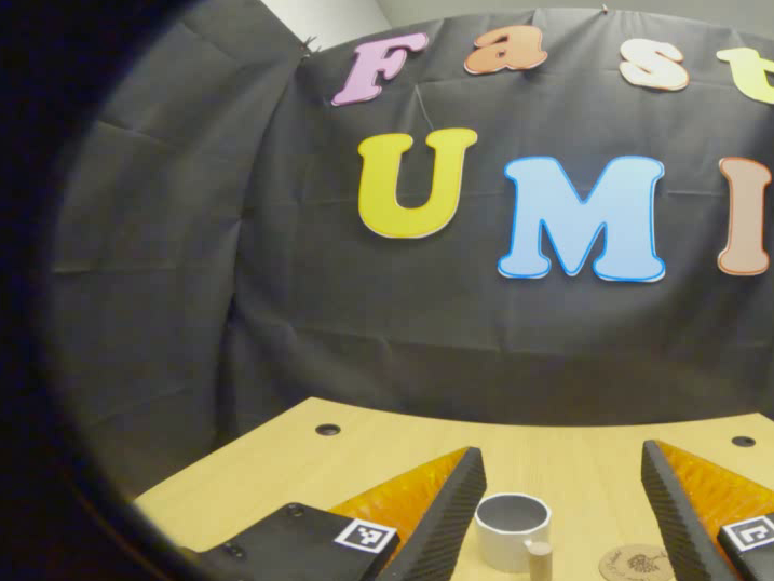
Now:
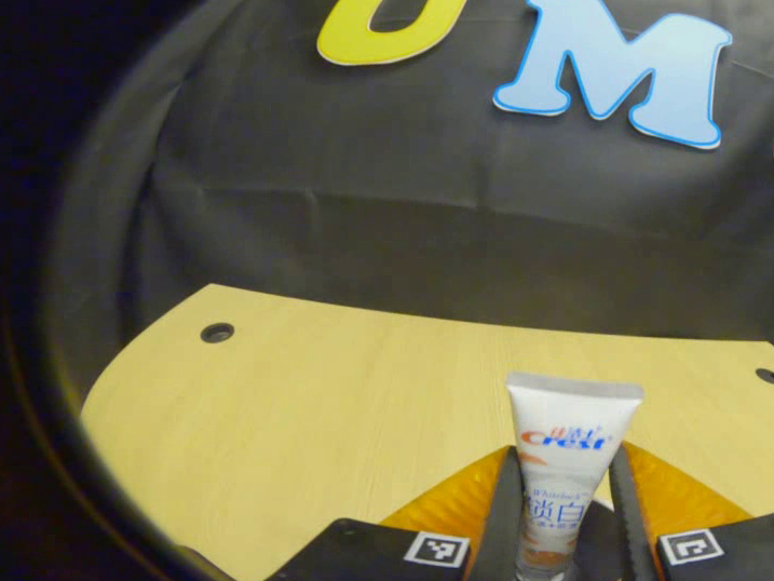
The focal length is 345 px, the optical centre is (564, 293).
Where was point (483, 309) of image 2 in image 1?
[514, 417]
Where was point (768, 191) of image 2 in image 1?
[722, 294]
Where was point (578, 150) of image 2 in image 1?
[562, 301]
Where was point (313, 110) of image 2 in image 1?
[373, 279]
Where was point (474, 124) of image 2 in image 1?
[489, 288]
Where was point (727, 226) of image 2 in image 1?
[692, 331]
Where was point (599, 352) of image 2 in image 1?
[595, 442]
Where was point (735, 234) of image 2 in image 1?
[702, 336]
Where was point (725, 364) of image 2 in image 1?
[705, 438]
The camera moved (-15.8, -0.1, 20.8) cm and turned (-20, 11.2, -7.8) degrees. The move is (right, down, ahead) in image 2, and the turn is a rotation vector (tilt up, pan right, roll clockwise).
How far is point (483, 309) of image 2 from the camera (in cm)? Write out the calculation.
In image 1: (514, 417)
Lens distortion: too large to triangulate
Depth by eye ~ 57.3 cm
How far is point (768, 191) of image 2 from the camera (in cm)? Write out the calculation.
In image 1: (722, 294)
Lens distortion: too large to triangulate
Depth by eye ~ 56.6 cm
